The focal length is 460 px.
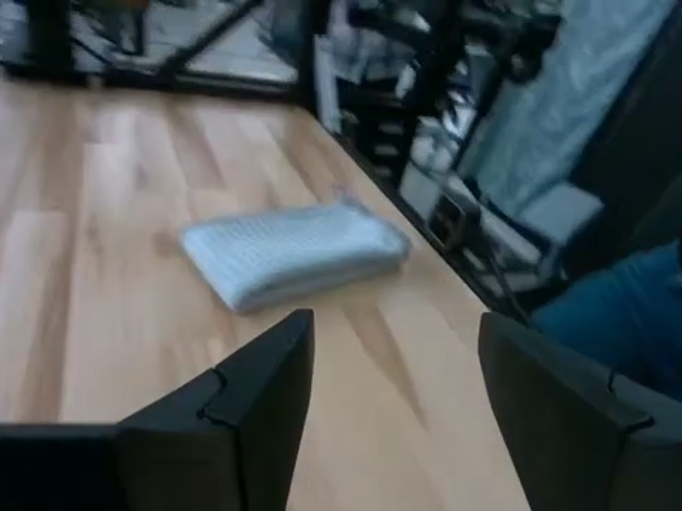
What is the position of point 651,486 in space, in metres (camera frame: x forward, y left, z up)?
(0.052, -0.037, -0.027)

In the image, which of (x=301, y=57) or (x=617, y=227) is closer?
(x=301, y=57)

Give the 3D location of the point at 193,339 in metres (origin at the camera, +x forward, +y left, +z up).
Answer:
(0.328, 0.103, -0.060)

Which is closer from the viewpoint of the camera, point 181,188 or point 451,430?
point 451,430

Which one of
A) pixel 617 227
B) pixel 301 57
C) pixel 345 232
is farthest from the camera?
pixel 617 227

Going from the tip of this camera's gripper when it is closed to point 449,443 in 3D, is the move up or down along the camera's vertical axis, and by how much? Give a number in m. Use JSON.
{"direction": "down", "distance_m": 0.104}

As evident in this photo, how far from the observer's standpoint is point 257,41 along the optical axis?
0.786m

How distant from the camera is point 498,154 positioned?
2.565 meters

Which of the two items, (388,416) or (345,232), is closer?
(388,416)

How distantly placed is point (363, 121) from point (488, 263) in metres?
0.496

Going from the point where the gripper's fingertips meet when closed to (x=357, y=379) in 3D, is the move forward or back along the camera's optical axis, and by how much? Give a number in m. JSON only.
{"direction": "forward", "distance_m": 0.219}

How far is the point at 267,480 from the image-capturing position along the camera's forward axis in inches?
2.77

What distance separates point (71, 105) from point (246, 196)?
31.2 cm

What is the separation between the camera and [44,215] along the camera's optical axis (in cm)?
41.2

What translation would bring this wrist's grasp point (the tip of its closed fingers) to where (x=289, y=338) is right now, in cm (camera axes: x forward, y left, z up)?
(-2.1, 2.4, 0.4)

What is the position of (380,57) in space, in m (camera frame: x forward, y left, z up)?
(0.922, -0.079, 0.398)

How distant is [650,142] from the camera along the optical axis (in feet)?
5.656

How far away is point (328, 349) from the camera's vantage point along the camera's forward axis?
34.6 cm

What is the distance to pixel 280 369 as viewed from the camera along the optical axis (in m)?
0.075

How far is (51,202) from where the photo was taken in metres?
0.431

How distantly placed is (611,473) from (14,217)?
46.9 cm

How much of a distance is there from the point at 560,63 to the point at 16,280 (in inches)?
93.91

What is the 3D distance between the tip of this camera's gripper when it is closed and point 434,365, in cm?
26.2

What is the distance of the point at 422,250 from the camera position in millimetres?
486

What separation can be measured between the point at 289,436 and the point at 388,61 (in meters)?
0.942

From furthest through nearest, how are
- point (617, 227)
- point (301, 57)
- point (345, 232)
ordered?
point (617, 227), point (301, 57), point (345, 232)

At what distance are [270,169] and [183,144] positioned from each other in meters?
0.118
